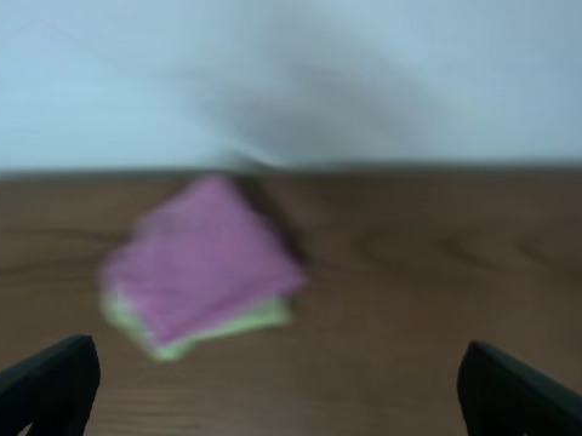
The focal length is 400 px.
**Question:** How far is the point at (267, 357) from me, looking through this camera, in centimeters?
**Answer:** Depth: 45.2 cm.

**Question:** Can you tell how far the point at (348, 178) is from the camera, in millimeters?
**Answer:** The depth is 538 mm.

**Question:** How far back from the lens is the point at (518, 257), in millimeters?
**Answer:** 486 mm or so.

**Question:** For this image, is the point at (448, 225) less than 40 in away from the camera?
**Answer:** Yes

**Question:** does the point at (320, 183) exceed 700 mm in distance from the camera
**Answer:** No

